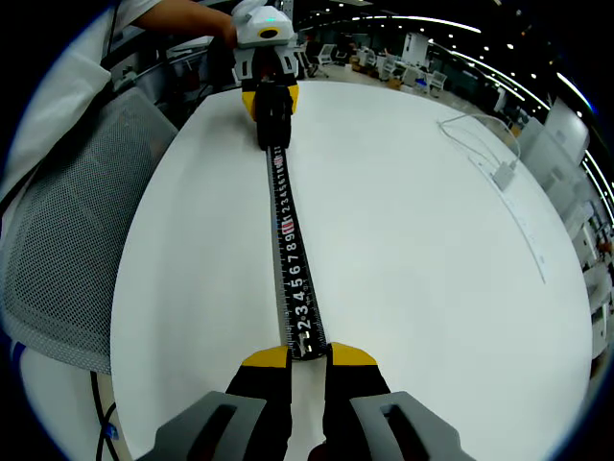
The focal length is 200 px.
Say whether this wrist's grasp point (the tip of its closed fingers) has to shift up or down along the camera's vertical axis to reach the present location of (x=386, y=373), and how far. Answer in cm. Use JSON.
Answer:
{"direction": "down", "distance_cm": 3.0}

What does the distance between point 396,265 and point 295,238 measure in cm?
8.7

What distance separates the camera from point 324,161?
0.23 m

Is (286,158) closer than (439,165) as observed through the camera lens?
Yes

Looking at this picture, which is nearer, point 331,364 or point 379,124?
point 331,364

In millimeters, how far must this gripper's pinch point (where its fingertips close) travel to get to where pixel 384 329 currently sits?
51

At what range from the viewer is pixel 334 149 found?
0.24m

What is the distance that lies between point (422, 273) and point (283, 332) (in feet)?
0.41

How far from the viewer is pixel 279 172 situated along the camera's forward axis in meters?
0.20

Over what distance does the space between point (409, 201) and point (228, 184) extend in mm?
198

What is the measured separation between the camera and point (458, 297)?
0.479 ft

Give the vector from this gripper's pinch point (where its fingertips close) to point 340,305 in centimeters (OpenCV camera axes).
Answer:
(1.8, -1.7, 1.6)

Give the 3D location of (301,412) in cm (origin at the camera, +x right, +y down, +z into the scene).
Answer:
(-0.5, 11.0, 9.9)

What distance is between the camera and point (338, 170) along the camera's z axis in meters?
0.22

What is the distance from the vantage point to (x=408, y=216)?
7.50 inches

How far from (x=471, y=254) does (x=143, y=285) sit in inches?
12.97

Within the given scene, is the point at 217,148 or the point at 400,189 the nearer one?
the point at 400,189

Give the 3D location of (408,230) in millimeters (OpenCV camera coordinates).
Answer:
(95, -12, 180)

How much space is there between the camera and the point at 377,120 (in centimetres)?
31.5

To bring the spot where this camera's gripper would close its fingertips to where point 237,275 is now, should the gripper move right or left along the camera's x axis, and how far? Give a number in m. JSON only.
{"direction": "left", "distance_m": 0.060}

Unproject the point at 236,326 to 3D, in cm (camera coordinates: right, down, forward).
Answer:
(-5.1, 5.8, 12.9)

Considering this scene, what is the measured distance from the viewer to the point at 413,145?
276 mm

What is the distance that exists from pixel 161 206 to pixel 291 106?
0.636 ft

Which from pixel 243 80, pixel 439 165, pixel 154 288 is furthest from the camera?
pixel 439 165

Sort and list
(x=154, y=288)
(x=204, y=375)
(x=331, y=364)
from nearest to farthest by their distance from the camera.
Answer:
(x=331, y=364), (x=204, y=375), (x=154, y=288)

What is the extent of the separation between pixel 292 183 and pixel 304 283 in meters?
0.11

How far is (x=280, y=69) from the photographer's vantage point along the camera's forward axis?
0.724ft
